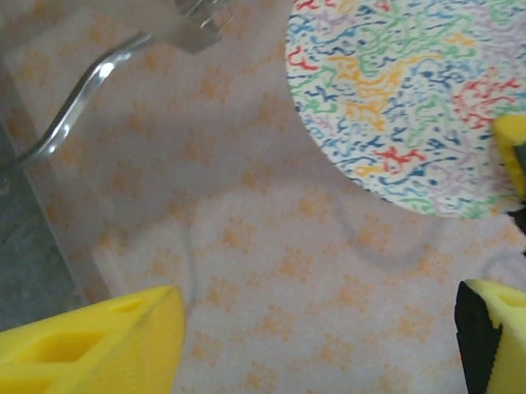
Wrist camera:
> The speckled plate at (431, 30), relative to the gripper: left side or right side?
Right.
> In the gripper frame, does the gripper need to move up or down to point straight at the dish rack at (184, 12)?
It's up.
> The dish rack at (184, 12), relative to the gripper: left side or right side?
Left.
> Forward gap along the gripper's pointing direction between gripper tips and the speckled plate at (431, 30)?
26.9 centimeters forward.
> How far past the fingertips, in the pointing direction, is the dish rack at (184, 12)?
Close to 27.0 centimeters.
